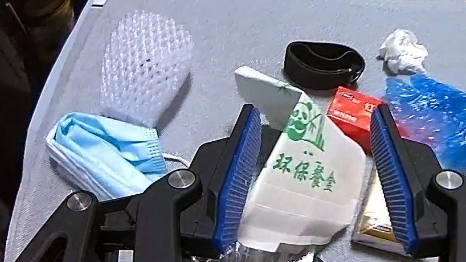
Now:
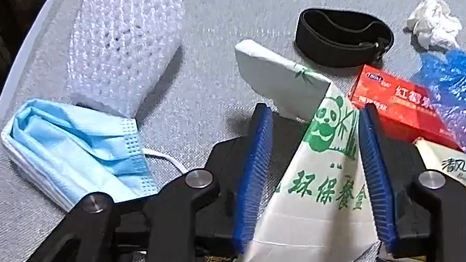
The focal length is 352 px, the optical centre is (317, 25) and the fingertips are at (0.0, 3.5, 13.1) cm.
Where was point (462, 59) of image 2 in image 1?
[423, 81]
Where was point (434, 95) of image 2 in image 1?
[395, 108]
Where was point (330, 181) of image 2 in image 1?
[304, 164]
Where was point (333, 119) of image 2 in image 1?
[305, 118]
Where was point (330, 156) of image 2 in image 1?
[303, 145]
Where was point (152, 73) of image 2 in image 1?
[168, 93]
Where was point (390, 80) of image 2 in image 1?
[360, 98]
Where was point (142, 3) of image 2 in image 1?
[159, 37]
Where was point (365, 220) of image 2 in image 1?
[337, 202]
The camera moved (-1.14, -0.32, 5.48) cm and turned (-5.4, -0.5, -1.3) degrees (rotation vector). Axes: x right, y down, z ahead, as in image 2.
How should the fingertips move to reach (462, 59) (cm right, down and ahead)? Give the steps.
In image 1: (423, 81)
Lens distortion: too large to triangulate
Estimated depth: about 22.4 cm
Right of the camera: about 9.9 cm
Down from the camera: about 2.3 cm
Offset = (right, down, depth) - fingertips = (9.9, 2.3, 22.4) - (0.0, 3.5, 13.1) = (9.9, -1.2, 9.3) cm
Between the fingers? no
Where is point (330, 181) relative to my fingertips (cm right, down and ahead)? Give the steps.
In image 1: (304, 164)
Lens distortion: large, but it mostly cancels out here
Without the rotation = (304, 164) rotated by (5.4, 0.5, 1.3) degrees = (305, 127)
Disparity in y = 127 - 181 = -54 px
Pixels from centre = 127 - 25 = 102 px
Depth = (focal length * move down - pixels from centre * move ahead) / disparity = (352 * (-0.32) - 102 * 5.48) / (-54) = (-112.64 - 558.96) / (-54) = -671.6 / (-54) = 12.4 cm
Right of the camera: about 0.5 cm
Down from the camera: about 5.9 cm
Offset = (right, down, depth) - fingertips = (0.5, 5.9, 12.4) - (0.0, 3.5, 13.1) = (0.5, 2.4, -0.7) cm
Between the fingers? no
